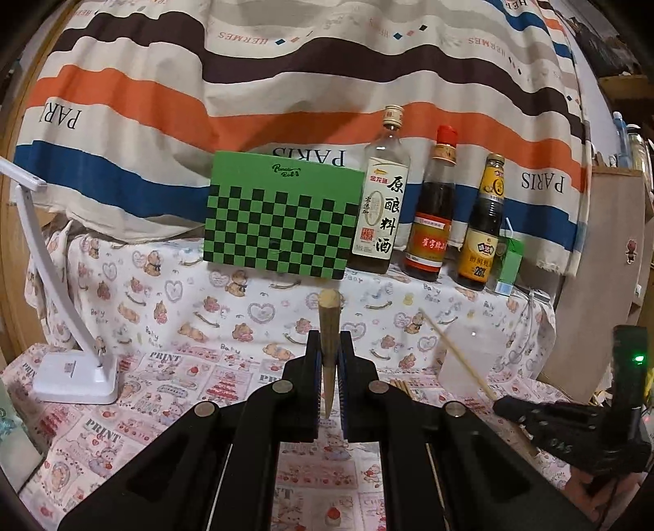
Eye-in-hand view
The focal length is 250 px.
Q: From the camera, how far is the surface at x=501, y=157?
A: 32.1 cm
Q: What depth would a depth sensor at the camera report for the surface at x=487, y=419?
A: 25.6 cm
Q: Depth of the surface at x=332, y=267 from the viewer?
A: 29.7 cm
